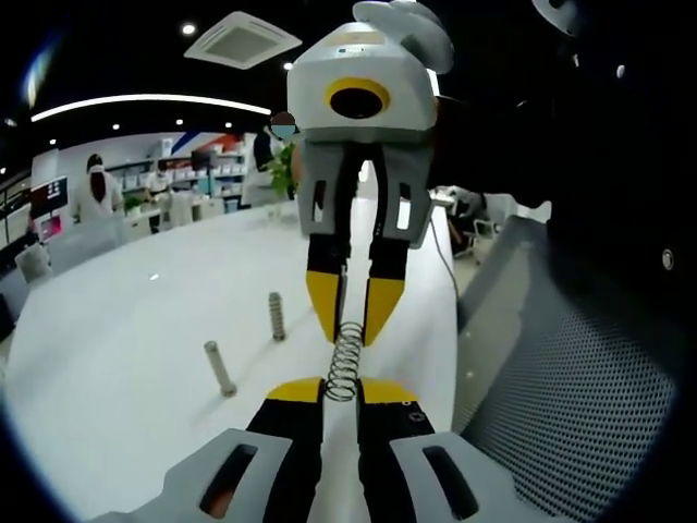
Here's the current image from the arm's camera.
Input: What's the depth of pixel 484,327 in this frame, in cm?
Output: 25.6 cm
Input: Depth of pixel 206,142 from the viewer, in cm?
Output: 333.3 cm
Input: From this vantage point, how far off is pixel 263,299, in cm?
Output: 34.0 cm
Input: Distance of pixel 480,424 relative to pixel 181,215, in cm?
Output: 310.8 cm
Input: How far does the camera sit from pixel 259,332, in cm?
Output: 26.2 cm
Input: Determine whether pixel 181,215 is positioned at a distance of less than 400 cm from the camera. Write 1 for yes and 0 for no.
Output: 1
